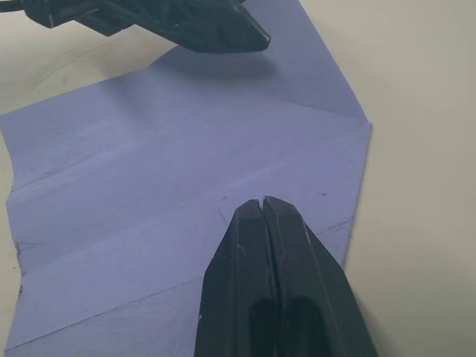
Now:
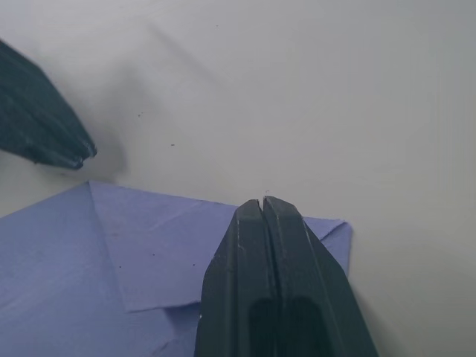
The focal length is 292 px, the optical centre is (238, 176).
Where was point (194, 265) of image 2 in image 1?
[242, 162]
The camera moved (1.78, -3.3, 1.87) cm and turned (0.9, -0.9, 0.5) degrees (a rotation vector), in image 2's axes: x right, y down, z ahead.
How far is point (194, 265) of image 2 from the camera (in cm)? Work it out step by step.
In image 1: (242, 162)
Lens distortion: small
Without the rotation = (242, 162) rotated by (-0.9, 0.9, -0.5) degrees = (246, 167)
Parallax in y = 167 - 265 = -98 px
Pixels from centre = 167 - 176 = -9 px
Depth = (focal length · move down - pixels from centre · move ahead) / parallax = (292 · (-3.3) - (-9) · 1.87) / (-98) = (-963.6 - (-16.83)) / (-98) = -946.77 / (-98) = 9.7 cm
